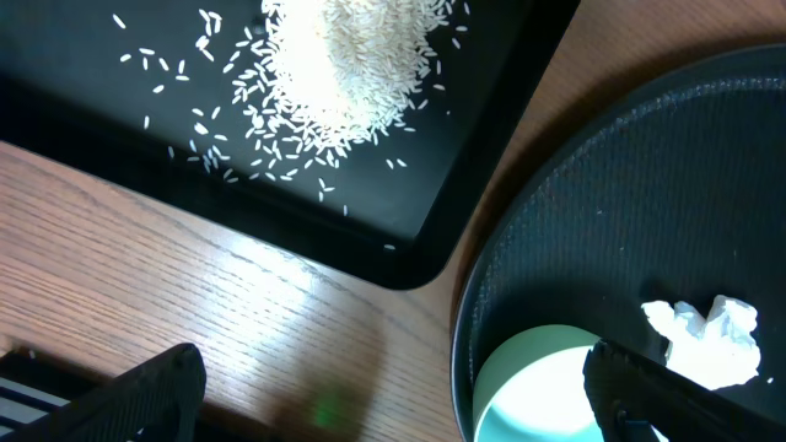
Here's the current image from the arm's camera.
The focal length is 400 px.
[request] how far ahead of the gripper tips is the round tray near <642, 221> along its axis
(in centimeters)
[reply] Approx. 15.3 cm
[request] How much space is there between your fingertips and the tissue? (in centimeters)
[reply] Approx. 26.2 cm
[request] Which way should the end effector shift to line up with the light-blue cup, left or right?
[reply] Right
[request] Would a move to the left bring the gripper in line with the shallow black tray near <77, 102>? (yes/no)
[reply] Yes
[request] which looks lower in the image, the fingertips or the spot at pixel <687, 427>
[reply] The spot at pixel <687, 427>
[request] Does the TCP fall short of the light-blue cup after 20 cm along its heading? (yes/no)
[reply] No
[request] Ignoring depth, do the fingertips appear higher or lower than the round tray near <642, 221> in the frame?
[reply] Lower
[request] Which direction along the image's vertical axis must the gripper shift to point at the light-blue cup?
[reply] Down
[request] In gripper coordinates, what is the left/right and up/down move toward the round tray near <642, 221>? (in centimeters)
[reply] 15.6 cm to the right, 3.7 cm down
